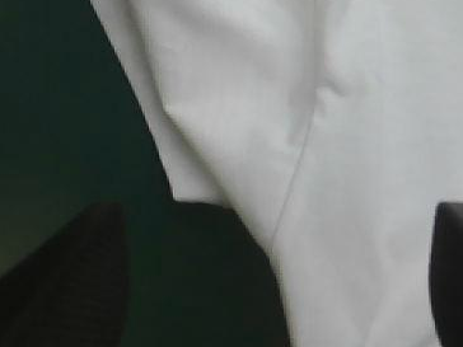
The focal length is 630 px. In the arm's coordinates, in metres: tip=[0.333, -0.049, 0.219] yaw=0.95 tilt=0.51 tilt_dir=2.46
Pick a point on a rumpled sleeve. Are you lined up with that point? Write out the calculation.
Rumpled sleeve: at (183, 37)
Spot straight below the gripper: (275, 214)
Gap right in the picture ~ -0.033 m
Gap up in the picture ~ 0.066 m
Picture right, in the arm's axes = (cos(yaw), sin(yaw)) = (cos(0.95), sin(0.95)) = (0.582, 0.813)
Picture up, in the arm's axes = (-sin(yaw), cos(yaw)) = (-0.813, 0.582)
Move = gap right * picture right + gap up * picture up = -0.033 * (0.582, 0.813) + 0.066 * (-0.813, 0.582) = (-0.073, 0.012) m
Goal = tip + move = (0.333, -0.049) + (-0.073, 0.012) = (0.260, -0.037) m
Distance to move = sqrt((-0.073)**2 + 0.012**2) = 0.074 m
Lined up (within 0.02 m)? 0.074 >= 0.02, so no
